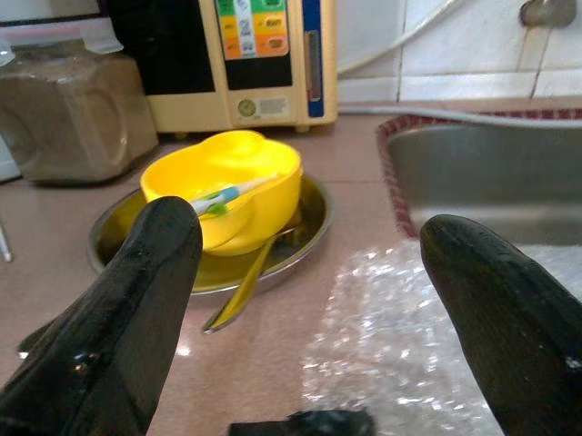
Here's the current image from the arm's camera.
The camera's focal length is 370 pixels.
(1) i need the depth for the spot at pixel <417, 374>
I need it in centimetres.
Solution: Around 14.8 cm.
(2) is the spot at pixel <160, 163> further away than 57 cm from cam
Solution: No.
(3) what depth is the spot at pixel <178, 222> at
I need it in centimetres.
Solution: Around 9.0 cm.
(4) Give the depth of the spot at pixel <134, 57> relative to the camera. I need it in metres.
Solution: Around 0.401 m.
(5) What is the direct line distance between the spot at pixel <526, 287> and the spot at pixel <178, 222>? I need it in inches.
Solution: Around 3.0 in.
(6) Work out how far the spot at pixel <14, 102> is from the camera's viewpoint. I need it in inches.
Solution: Around 12.9 in.
